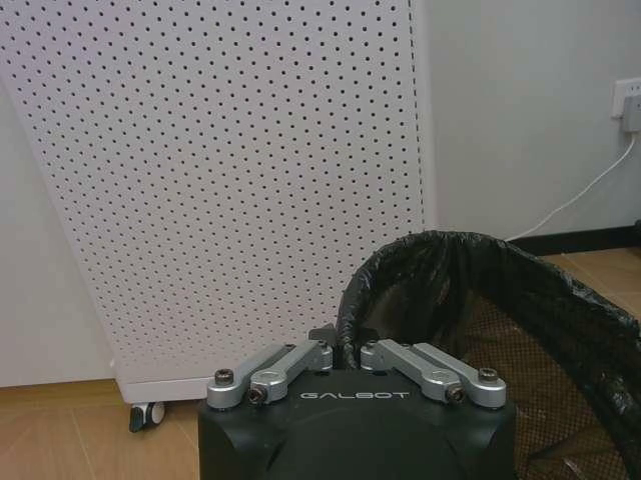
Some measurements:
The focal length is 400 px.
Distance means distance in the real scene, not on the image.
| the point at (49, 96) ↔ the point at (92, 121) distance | 60 millimeters. |
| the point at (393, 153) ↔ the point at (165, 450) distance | 599 millimeters. |
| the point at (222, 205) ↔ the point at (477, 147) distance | 742 millimeters. |
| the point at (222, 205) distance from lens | 545 millimeters. |
